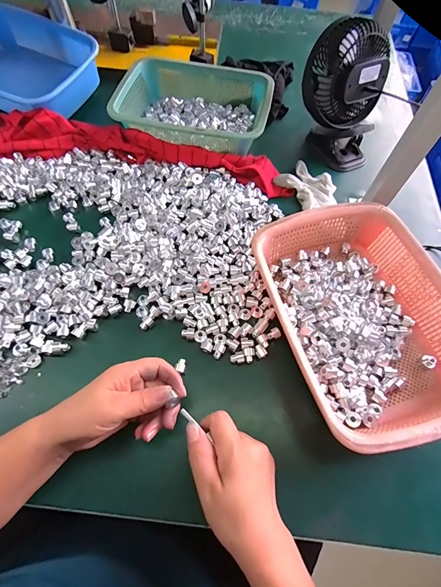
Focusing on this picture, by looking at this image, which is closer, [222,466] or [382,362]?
[222,466]

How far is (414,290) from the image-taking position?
0.43m

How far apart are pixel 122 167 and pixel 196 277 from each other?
0.26 meters

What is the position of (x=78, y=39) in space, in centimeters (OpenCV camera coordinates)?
(-28.4, -50.9, 61.6)

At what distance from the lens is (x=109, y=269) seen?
17.01 inches

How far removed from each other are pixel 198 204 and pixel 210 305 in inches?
7.10

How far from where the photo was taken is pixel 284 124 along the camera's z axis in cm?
63.5

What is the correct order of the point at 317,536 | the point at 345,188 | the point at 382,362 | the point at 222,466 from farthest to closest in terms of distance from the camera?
1. the point at 345,188
2. the point at 382,362
3. the point at 317,536
4. the point at 222,466

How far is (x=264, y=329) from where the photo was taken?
1.362 feet

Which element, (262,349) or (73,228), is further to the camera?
(73,228)

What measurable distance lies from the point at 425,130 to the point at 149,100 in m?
0.51

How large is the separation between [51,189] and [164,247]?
0.23 meters

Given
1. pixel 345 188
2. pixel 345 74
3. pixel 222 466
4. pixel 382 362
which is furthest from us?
pixel 345 188

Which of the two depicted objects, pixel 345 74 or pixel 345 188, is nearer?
pixel 345 74

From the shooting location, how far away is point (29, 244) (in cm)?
46.2

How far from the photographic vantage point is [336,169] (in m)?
0.58

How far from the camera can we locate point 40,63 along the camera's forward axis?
0.69 metres

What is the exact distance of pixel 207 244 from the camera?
18.71 inches

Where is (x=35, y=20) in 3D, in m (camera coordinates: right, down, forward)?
(-0.360, -0.533, 0.601)

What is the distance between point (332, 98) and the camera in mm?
501

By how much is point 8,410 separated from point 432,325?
541 millimetres

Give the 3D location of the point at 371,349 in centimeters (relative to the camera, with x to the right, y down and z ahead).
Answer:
(19.0, 7.0, 38.7)

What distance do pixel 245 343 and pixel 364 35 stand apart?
0.50 meters
